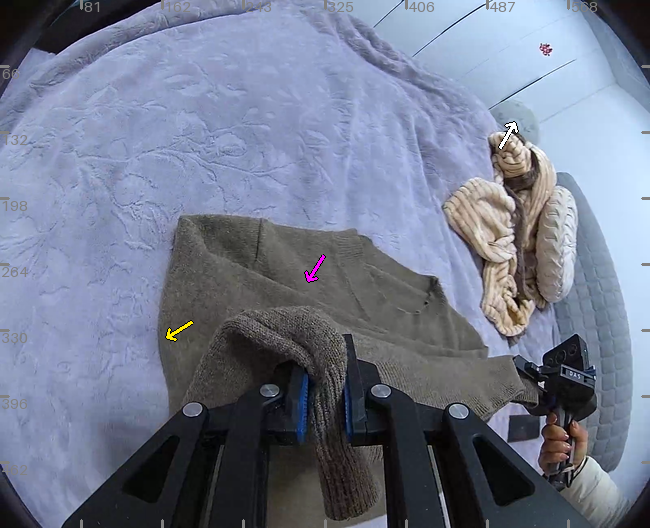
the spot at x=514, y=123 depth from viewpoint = 1200 millimetres.
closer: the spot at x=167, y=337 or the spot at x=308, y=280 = The spot at x=167, y=337.
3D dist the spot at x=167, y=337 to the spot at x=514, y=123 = 2185 millimetres.
